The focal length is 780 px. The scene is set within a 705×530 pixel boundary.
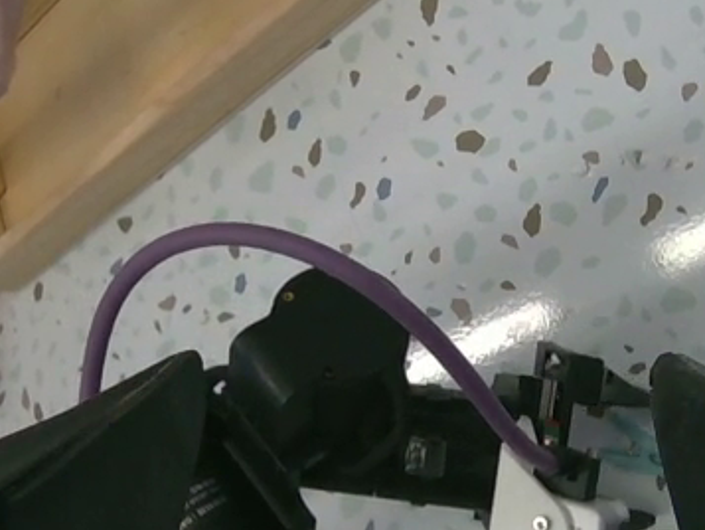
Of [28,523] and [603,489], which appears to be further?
[603,489]

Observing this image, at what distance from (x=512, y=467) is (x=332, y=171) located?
1.078 feet

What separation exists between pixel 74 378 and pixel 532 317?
0.440 metres

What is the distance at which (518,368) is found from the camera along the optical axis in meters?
0.478

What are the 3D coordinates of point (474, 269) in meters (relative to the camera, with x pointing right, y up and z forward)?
(0.080, -0.003, 0.500)

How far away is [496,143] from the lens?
498 mm

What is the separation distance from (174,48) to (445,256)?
0.312 meters

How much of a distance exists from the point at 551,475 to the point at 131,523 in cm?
19.8

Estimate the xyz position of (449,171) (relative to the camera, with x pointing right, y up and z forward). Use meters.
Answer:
(0.065, 0.062, 0.516)

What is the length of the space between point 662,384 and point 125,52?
2.137 ft

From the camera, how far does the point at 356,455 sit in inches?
13.39

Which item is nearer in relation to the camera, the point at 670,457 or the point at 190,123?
the point at 670,457

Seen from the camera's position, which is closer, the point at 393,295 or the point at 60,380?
the point at 393,295

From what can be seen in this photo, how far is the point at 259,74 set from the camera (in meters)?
0.594

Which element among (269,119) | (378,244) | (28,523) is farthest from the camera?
(269,119)

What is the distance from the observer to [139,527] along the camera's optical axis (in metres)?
0.121

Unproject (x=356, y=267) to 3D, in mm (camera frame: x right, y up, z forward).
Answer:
(2, -1, 309)

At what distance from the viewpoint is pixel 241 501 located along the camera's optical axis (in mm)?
317

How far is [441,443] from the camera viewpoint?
1.146ft

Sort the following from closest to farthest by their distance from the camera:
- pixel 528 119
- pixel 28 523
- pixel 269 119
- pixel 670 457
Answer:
pixel 28 523
pixel 670 457
pixel 528 119
pixel 269 119

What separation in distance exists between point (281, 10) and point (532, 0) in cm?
17.1

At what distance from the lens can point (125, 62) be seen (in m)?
0.702

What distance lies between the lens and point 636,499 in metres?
0.429
